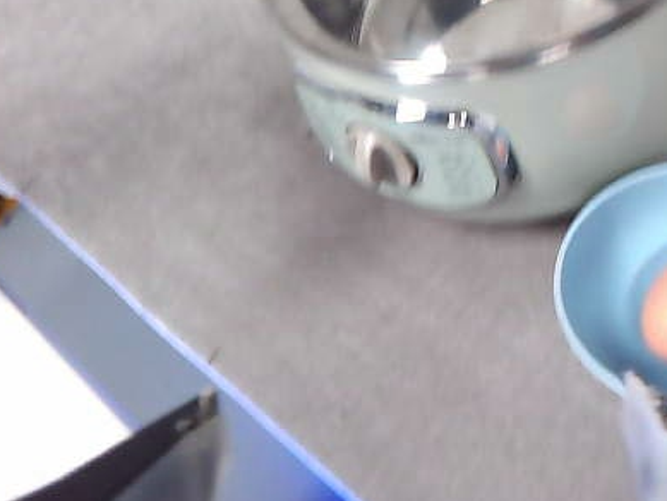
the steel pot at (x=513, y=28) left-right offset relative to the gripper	0.053m to the right.
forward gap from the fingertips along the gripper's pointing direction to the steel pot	0.392m.
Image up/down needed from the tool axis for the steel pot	Up.
